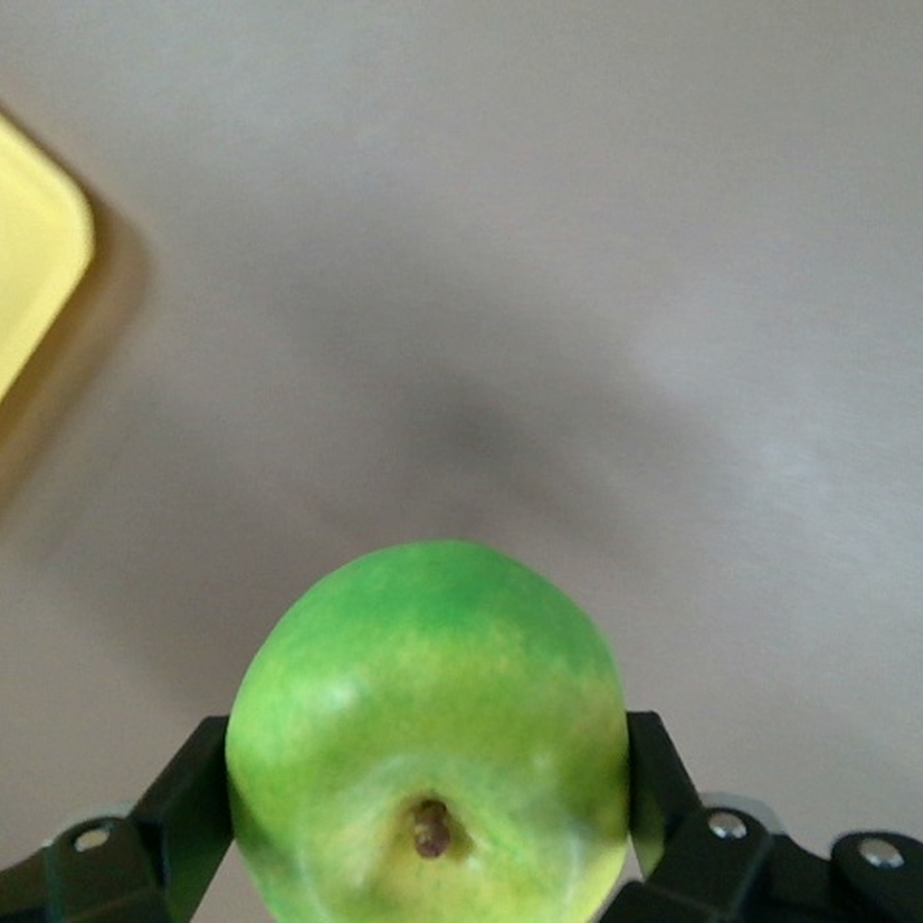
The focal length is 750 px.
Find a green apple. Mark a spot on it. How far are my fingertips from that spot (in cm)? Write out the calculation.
Where the fingertips would meet: at (432, 735), depth ≈ 16.4 cm
Green apple: at (427, 735), depth ≈ 12.4 cm
Ahead = object depth − fingertip depth = 12.4 − 16.4 = -4.0 cm
Right of the fingertips ≈ 0.2 cm
Down from the fingertips ≈ -1.4 cm
Distance = √(ahead² + right² + down²) = √((-4.0)² + 0.2² + (-1.4)²) = 4.2 cm
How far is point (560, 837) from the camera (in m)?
0.126
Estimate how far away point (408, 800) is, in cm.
12.9
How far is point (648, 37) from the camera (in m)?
0.327
